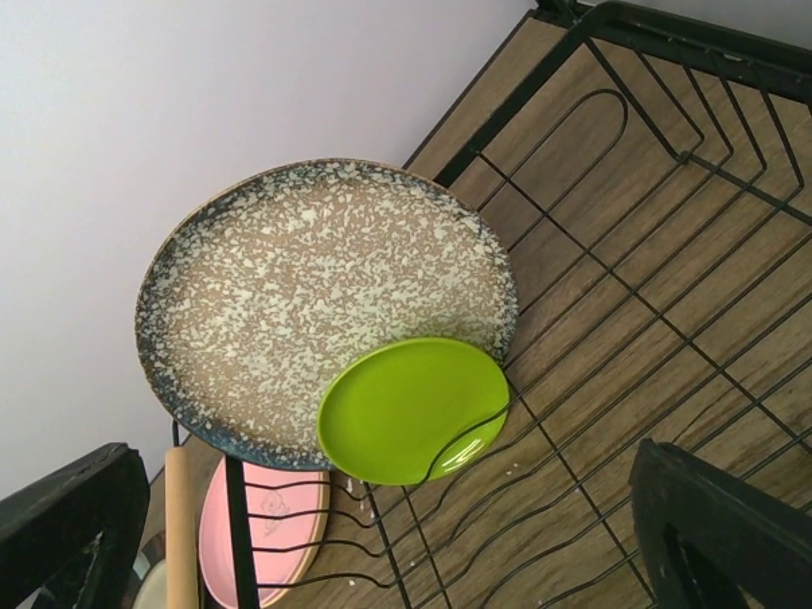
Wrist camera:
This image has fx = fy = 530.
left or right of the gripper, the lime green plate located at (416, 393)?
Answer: Right.
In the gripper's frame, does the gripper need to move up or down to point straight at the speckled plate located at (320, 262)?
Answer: Down.
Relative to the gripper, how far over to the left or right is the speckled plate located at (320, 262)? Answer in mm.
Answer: 45 mm to the left.
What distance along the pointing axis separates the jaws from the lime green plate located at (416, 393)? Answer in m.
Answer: Roughly 0.264 m.
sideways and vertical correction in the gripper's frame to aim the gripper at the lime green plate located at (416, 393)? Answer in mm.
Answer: 23 mm to the right and 177 mm down.
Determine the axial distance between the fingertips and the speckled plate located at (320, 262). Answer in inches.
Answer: Roughly 10.3 in.
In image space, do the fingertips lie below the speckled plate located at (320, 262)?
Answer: Yes.
